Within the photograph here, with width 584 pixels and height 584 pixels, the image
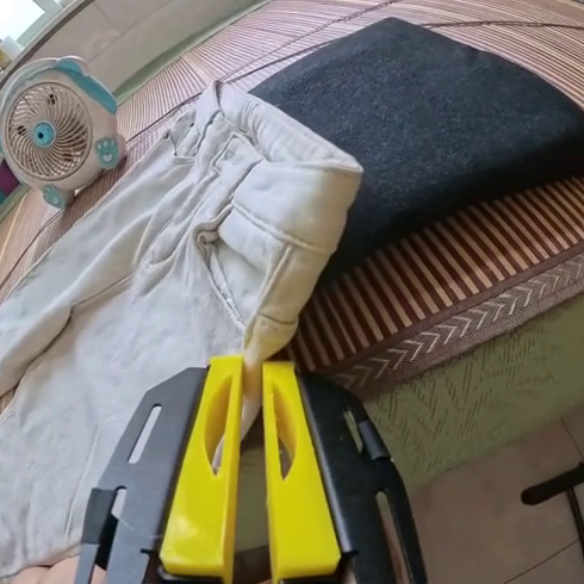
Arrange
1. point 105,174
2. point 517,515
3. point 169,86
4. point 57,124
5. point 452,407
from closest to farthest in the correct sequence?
point 452,407, point 517,515, point 57,124, point 105,174, point 169,86

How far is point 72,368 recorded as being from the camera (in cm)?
40.4

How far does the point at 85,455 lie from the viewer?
321mm

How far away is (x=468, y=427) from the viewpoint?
0.775 ft

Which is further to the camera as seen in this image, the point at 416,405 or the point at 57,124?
the point at 57,124

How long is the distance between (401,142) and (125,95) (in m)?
1.515

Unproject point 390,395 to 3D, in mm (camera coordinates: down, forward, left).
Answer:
(75, 239, -76)

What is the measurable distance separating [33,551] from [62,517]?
10.7cm

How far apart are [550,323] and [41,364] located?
2.172ft

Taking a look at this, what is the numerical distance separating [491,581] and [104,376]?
85.4cm

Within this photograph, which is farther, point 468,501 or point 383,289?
point 468,501

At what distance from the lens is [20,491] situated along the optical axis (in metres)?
0.341

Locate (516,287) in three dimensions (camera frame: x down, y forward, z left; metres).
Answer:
(-0.012, 0.235, -0.177)

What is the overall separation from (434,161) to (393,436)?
0.228 meters

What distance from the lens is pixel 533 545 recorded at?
0.475 metres

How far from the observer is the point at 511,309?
0.229m

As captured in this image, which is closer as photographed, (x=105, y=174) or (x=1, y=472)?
(x=1, y=472)

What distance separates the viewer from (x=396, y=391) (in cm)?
23.9

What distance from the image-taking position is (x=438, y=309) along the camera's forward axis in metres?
0.251

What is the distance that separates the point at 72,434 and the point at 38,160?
0.727 meters

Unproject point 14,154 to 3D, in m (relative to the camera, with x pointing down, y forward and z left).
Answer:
(-0.403, 0.659, 0.689)

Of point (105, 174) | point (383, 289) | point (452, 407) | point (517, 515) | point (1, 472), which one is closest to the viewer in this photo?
point (452, 407)

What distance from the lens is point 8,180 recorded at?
1522mm
